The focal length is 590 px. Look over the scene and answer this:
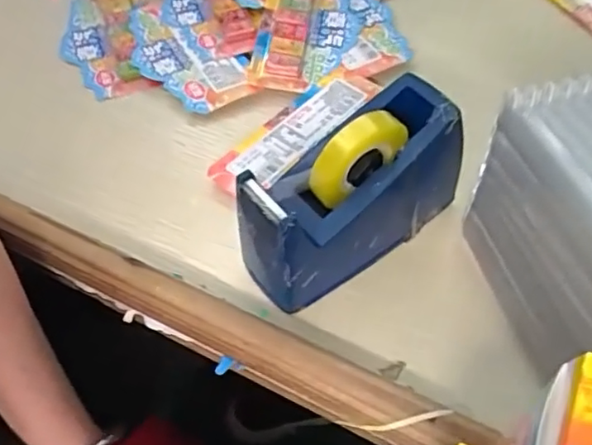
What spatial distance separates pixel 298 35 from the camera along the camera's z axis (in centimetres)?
47.6

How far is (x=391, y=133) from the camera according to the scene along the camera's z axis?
12.33 inches

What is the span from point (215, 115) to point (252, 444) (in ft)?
2.072

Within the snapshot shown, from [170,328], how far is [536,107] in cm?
22.9

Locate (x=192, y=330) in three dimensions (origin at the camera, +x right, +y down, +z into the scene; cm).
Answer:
(-5.9, 6.1, 33.4)

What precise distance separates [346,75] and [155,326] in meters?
0.240

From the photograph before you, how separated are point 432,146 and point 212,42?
249 millimetres

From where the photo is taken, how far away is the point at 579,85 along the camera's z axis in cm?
29.2

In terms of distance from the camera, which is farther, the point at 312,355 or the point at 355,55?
the point at 355,55

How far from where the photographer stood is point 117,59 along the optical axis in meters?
0.484

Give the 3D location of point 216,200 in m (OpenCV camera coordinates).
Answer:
(-0.053, -0.015, 0.394)

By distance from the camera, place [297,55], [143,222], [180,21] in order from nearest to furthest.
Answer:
[143,222] < [297,55] < [180,21]

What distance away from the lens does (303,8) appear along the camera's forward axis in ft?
1.610

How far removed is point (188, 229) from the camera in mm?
385

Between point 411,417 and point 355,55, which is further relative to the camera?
point 355,55

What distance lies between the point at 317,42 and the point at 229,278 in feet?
0.721

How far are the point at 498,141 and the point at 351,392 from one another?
0.148 meters

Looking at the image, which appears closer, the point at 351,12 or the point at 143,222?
the point at 143,222

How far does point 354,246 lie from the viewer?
0.330 meters

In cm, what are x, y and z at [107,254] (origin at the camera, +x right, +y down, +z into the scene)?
(-11.5, 1.9, 36.1)

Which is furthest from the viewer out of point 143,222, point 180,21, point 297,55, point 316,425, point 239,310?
point 316,425

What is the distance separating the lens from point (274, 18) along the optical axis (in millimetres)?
487

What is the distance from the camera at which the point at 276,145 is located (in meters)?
0.416
